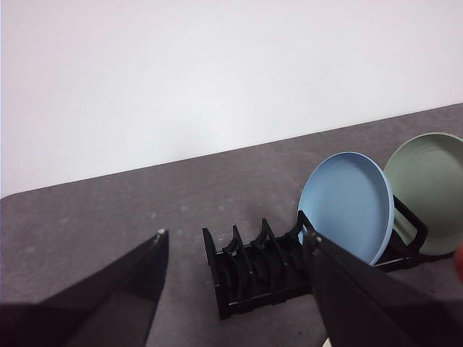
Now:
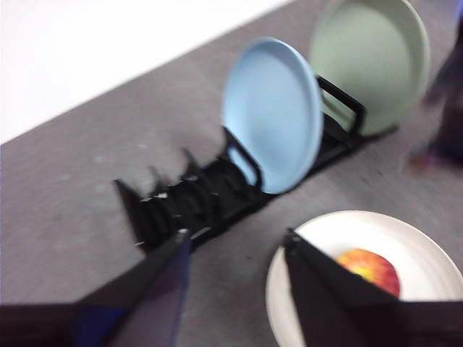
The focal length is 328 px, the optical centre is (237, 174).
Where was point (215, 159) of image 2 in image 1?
[285, 236]
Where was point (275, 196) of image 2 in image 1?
hidden
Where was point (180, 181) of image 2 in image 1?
[250, 245]
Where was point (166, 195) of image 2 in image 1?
[236, 254]
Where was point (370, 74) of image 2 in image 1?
[435, 203]
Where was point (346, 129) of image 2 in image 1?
[406, 243]
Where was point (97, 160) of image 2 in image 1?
[181, 209]
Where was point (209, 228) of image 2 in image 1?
[269, 294]
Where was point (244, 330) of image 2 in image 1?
out of view
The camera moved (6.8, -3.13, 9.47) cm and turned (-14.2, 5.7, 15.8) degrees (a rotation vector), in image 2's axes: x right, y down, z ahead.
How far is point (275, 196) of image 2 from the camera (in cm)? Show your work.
Same point in image 1: hidden, so can't triangulate
Estimated depth ≈ 47.1 cm
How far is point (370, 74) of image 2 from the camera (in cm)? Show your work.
Same point in image 1: (435, 203)
Lens distortion: small
With the camera's turn undone = (435, 203) rotated by (14.2, -5.7, -15.8) degrees = (387, 73)
Shift in x = 387 − 370 = 17 px
Pixels from centre = 387 − 237 = 150 px
Depth = (focal length × move right − pixels from centre × move ahead) / shift = (328 × 6.8 − 150 × 9.47) / 17 = (2230.4 − 1420.5) / 17 = 809.9 / 17 = 47.6 cm
